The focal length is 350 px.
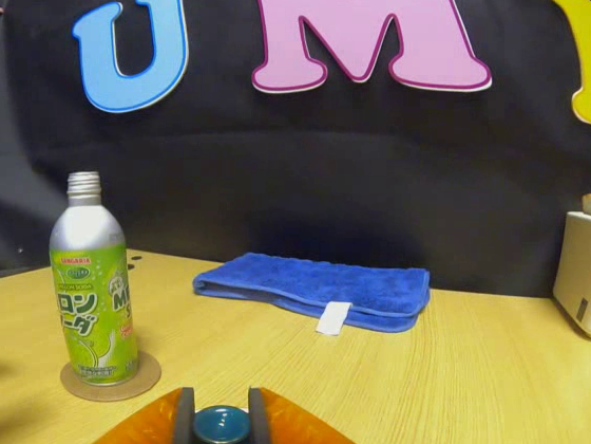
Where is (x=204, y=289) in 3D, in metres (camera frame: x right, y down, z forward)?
(-0.145, 0.123, 0.518)

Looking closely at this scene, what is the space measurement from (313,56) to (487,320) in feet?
1.643

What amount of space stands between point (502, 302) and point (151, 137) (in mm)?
729

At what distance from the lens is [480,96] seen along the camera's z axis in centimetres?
41.3

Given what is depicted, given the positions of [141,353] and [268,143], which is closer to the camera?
[141,353]

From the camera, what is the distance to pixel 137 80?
0.581 meters

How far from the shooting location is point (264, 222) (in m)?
0.612

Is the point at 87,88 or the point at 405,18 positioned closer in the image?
the point at 405,18

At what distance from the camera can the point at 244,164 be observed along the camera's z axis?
583 millimetres

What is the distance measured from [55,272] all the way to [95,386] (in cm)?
11.7

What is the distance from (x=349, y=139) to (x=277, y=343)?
1.154ft

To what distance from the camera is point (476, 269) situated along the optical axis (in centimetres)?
50.0

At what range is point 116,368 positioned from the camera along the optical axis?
219 millimetres

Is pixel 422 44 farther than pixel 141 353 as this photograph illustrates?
Yes

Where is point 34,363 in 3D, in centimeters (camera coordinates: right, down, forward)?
(-24.9, 15.8, 22.9)

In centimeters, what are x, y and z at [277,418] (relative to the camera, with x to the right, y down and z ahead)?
(-0.3, 8.1, 10.5)

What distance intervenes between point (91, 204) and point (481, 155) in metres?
0.499

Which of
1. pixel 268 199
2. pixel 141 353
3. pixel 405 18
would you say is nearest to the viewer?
pixel 141 353

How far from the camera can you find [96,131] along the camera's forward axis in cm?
66.5

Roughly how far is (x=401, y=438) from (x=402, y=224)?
386 millimetres

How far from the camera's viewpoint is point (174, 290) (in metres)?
0.521

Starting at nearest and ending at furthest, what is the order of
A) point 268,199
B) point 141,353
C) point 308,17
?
point 141,353
point 308,17
point 268,199

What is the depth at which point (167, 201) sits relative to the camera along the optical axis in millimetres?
668
